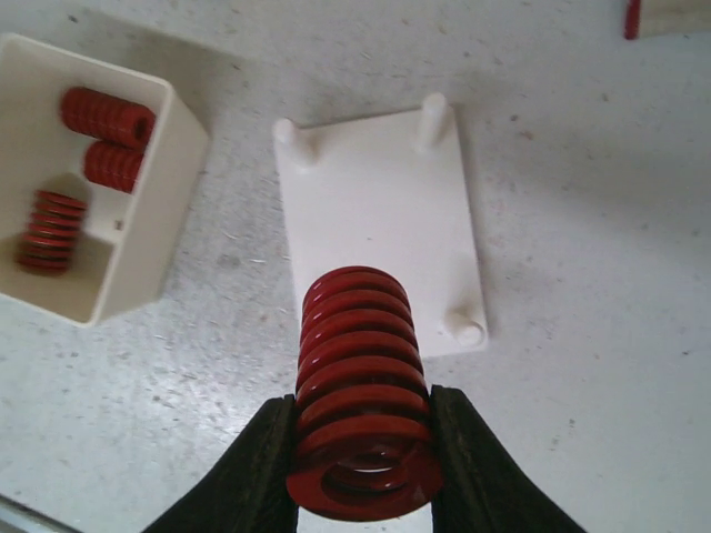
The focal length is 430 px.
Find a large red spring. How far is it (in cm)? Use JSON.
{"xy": [367, 465], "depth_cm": 8.6}
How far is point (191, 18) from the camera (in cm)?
30.8
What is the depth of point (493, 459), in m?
0.064
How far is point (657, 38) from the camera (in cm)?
28.3
